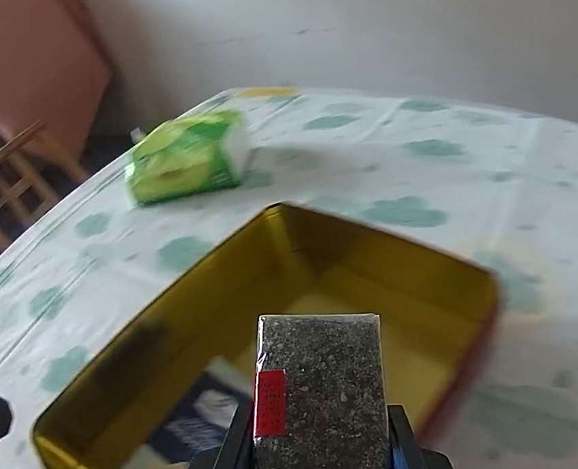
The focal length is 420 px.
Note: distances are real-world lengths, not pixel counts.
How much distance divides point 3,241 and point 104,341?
94.2 cm

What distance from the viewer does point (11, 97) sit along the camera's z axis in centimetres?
174.6

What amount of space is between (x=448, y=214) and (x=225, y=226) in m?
0.20

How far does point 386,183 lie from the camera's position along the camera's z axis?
39.2 centimetres

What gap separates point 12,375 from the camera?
0.32 meters

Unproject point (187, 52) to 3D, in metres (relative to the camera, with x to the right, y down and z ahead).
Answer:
(-0.457, -0.826, 1.725)

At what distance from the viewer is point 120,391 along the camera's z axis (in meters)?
0.25

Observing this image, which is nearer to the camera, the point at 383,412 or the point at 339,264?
the point at 383,412

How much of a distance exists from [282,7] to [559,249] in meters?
1.34

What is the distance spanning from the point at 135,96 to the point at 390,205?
7.040 feet

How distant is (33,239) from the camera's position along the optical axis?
1.721ft

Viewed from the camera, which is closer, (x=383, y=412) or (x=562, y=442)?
(x=383, y=412)

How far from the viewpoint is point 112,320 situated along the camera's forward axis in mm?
335

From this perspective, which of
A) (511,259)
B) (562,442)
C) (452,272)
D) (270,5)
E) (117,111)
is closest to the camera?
(562,442)

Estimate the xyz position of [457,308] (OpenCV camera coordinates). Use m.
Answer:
(0.106, 0.045, 0.247)

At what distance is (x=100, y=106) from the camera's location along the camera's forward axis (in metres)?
2.43

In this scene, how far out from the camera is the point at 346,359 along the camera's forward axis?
0.11 meters

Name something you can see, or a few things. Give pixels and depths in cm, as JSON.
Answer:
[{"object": "green tissue pack", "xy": [187, 156], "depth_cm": 44.6}, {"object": "gold tin box", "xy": [180, 309], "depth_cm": 27.3}, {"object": "blue soda cracker pack", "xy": [207, 411], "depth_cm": 21.9}, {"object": "red label", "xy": [270, 403], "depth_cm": 10.3}]
